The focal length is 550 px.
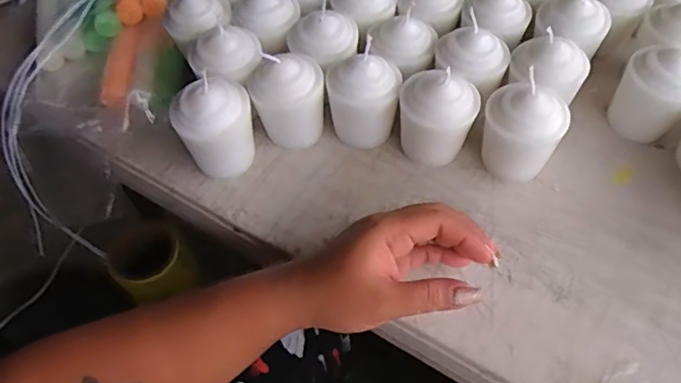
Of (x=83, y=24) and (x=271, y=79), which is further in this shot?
(x=83, y=24)

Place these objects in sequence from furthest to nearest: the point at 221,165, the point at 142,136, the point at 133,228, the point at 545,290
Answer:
1. the point at 133,228
2. the point at 142,136
3. the point at 221,165
4. the point at 545,290

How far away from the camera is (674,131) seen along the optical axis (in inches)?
17.41

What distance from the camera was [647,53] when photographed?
41.2 centimetres

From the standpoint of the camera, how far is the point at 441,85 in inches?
15.31

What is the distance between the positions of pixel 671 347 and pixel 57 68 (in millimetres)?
546

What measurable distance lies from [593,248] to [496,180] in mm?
86

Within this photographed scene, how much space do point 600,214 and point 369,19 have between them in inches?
9.43

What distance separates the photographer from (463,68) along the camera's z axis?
417 millimetres

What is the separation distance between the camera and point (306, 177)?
442 mm

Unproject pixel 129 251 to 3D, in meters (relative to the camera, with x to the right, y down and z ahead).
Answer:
(-0.281, 0.079, 0.729)

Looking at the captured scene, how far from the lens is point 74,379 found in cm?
33.4

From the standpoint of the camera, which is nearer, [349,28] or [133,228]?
[349,28]

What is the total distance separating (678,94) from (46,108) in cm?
50.2

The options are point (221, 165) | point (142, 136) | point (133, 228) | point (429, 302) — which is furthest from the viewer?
point (133, 228)

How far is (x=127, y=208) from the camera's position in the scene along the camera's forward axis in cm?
70.2

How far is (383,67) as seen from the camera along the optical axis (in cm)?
41.4

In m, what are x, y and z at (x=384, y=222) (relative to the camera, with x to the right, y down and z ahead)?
(0.028, 0.019, 0.342)

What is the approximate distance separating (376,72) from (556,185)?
0.540ft

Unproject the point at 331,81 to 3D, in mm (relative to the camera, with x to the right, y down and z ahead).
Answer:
(-7, -85, 423)

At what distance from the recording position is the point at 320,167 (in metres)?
0.445

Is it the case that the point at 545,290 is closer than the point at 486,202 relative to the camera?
Yes

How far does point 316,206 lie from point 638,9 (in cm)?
31.6
